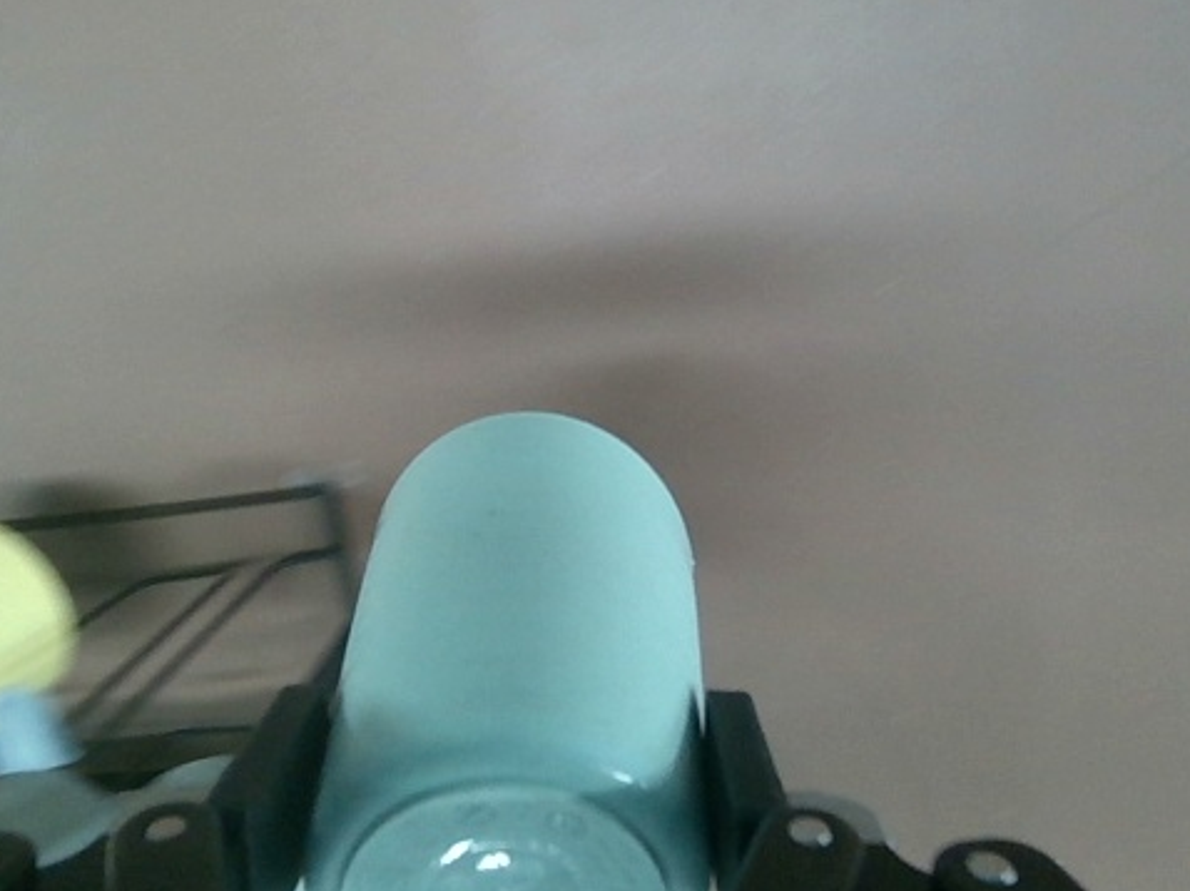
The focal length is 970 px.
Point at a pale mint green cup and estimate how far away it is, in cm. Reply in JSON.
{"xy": [511, 832], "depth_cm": 12.5}
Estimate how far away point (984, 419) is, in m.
0.37
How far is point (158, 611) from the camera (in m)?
0.41
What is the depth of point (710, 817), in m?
0.13
